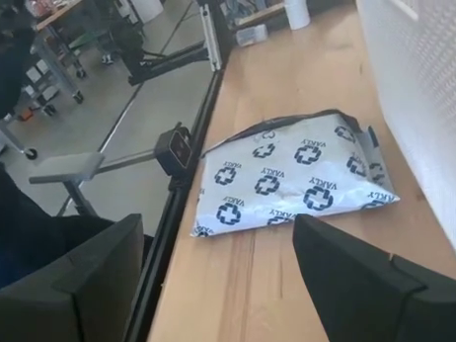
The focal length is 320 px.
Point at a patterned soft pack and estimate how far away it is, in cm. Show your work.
Location: (300, 166)
Edge pixels: (202, 184), (380, 153)
Apparent size = √((380 − 202)² + (184 − 153)²) = 181 px
Real size ≈ 18.2 cm
Depth = focal length × real size / apparent size = 320 × 18.2 / 181 = 32.2 cm
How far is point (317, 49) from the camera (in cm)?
55.1
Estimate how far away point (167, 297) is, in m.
0.311
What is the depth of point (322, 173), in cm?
28.0
